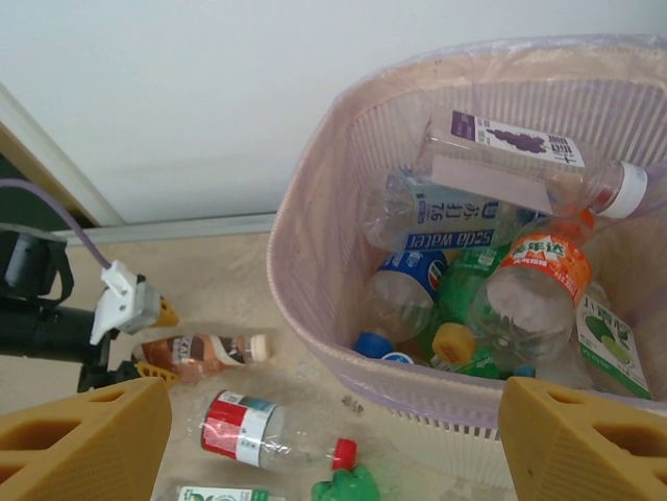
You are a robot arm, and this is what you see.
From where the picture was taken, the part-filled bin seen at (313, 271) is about two hundred sixty-nine millimetres away.
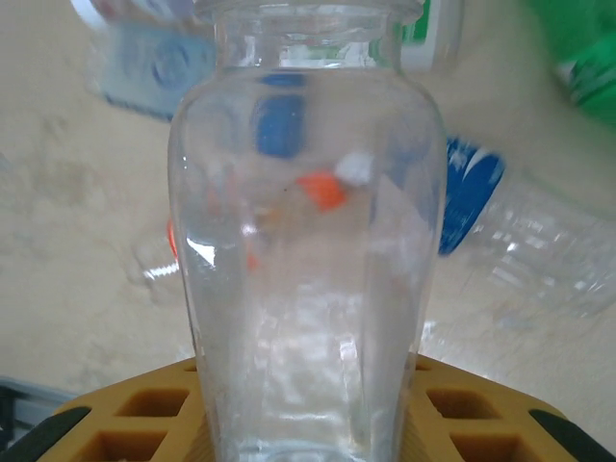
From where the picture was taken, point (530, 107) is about two hundred thirty-six millimetres away.
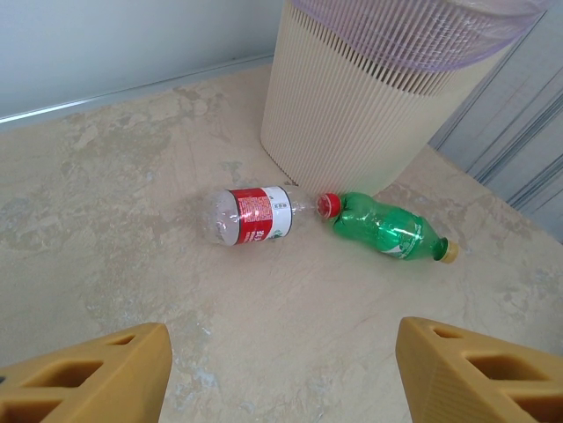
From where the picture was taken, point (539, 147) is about five hundred ninety-four millimetres away.
